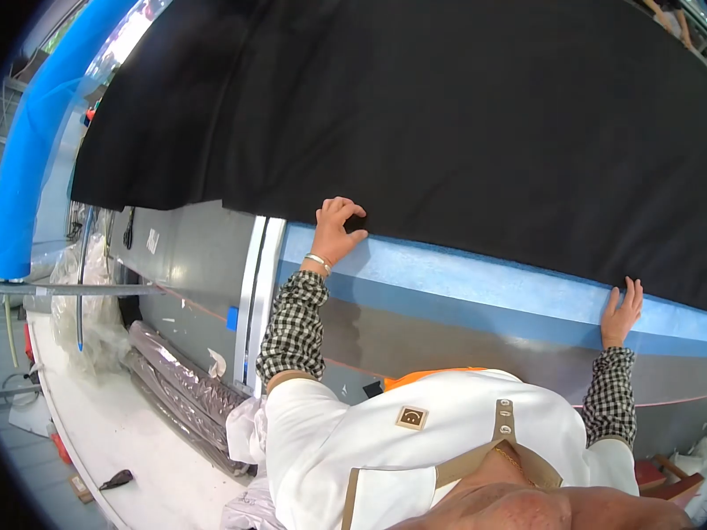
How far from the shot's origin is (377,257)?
55.4cm

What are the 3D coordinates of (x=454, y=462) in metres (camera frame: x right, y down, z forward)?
(0.075, 0.157, 0.161)

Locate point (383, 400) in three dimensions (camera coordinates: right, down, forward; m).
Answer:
(0.032, 0.155, 0.281)

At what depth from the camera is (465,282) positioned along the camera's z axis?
1.631 feet

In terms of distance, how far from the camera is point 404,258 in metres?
0.537

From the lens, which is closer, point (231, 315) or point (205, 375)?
point (231, 315)

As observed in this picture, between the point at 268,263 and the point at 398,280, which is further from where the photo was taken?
the point at 268,263

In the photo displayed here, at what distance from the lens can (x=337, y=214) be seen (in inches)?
19.91

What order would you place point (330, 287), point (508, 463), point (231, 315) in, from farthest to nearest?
point (231, 315), point (330, 287), point (508, 463)

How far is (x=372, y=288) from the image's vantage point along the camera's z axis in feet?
1.822

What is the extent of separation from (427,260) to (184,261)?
70.3 centimetres

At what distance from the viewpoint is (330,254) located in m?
0.497

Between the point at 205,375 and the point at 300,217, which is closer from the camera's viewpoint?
the point at 300,217

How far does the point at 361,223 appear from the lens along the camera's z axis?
0.557 m

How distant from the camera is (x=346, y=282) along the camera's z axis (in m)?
0.571

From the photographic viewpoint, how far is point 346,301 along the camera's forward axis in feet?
1.869

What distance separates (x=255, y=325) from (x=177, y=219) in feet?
1.568

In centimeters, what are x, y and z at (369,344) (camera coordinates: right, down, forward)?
(3.1, 16.8, 55.5)

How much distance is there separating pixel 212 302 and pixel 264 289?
0.199 meters

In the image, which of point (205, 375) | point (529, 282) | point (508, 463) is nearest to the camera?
point (508, 463)

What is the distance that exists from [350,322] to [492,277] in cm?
30.5

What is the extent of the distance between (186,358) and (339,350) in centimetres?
183.9

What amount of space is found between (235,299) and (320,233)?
0.998 ft
